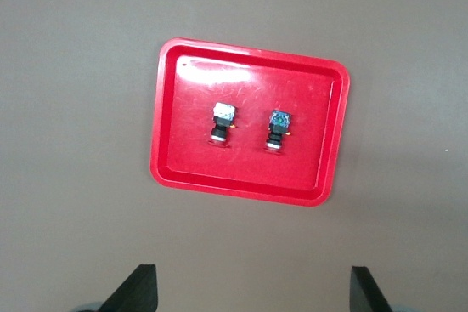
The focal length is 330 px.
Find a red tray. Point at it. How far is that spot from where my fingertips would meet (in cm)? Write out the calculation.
Where the fingertips would meet: pixel (253, 286), depth ≈ 16.4 cm
Red tray: pixel (200, 73), depth ≈ 59.3 cm
Ahead = object depth - fingertip depth = 59.3 - 16.4 = 42.9 cm
Right of the fingertips ≈ -12.2 cm
Down from the fingertips ≈ -22.1 cm
Total distance = √(ahead² + right² + down²) = √(42.9² + (-12.2)² + (-22.1)²) = 49.8 cm
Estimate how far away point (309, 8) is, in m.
0.575
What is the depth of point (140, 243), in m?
0.650
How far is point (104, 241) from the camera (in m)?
0.648
